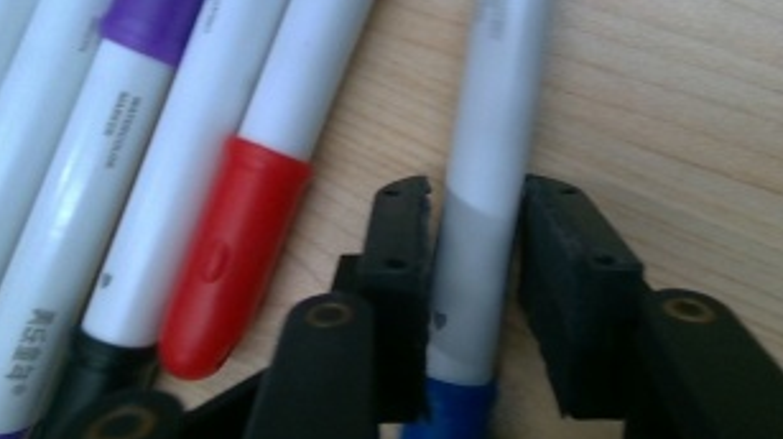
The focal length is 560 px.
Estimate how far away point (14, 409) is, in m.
0.109
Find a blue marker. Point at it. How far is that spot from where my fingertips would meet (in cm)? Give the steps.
Where the fingertips would meet: pixel (471, 213), depth ≈ 11.2 cm
Blue marker: pixel (488, 167), depth ≈ 8.3 cm
Ahead = object depth − fingertip depth = 8.3 − 11.2 = -2.9 cm
Right of the fingertips ≈ 0.0 cm
Down from the fingertips ≈ -0.9 cm
Total distance = √(ahead² + right² + down²) = √((-2.9)² + 0.0² + (-0.9)²) = 3.0 cm
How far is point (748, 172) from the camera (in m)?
0.109
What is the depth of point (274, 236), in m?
0.107
